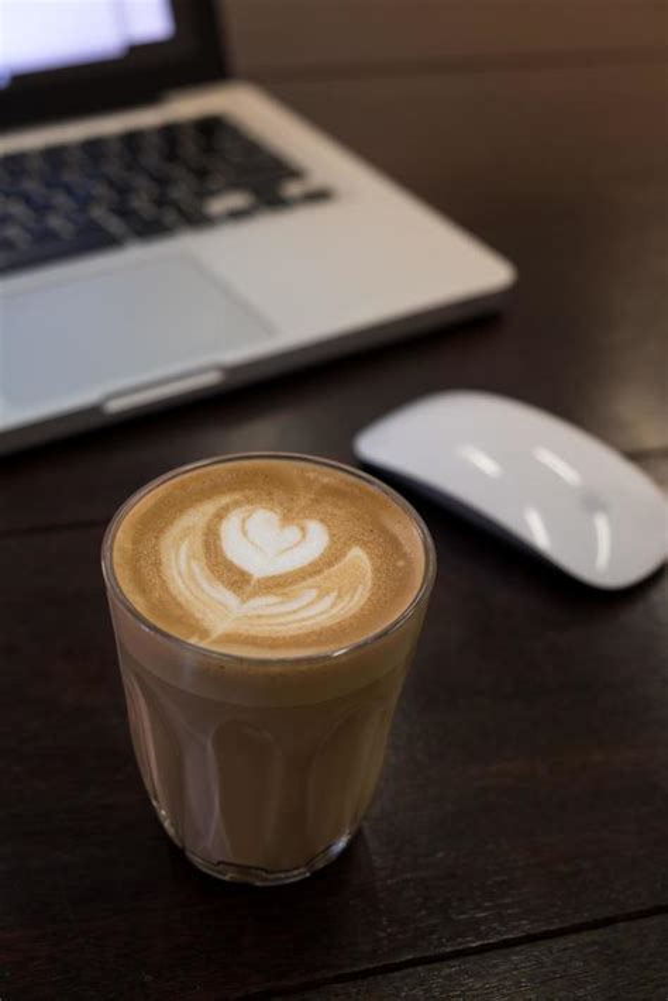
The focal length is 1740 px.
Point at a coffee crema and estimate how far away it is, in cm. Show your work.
Position in the image: (268, 556)
Edge pixels: (113, 553), (423, 561)
Span in pixels = √((423 − 113)² + (561 − 553)²) = 310 px
Real span ≈ 8.0 cm
Distance = focal length × real span / span in pixels = 1740 × 8.0 / 310 = 44.9 cm
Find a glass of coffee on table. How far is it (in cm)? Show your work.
Position in the image: (264, 653)
Edge pixels: (251, 881), (276, 454)
Span in pixels = √((276 − 251)² + (881 − 454)²) = 428 px
Real span ≈ 11.0 cm
Distance = focal length × real span / span in pixels = 1740 × 11.0 / 428 = 44.7 cm
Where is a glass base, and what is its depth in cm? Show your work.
Position in the image: (267, 873)
Edge pixels: (193, 864), (337, 857)
Span in pixels = √((337 − 193)² + (864 − 857)²) = 144 px
Real span ≈ 3.8 cm
Distance = focal length × real span / span in pixels = 1740 × 3.8 / 144 = 45.9 cm
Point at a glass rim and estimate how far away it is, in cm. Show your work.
Position in the image: (260, 657)
Edge pixels: (102, 556), (434, 561)
Span in pixels = √((434 − 102)² + (561 − 556)²) = 332 px
Real span ≈ 8.4 cm
Distance = focal length × real span / span in pixels = 1740 × 8.4 / 332 = 44.0 cm
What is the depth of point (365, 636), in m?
0.424
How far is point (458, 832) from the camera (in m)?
0.471
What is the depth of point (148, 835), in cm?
47.1
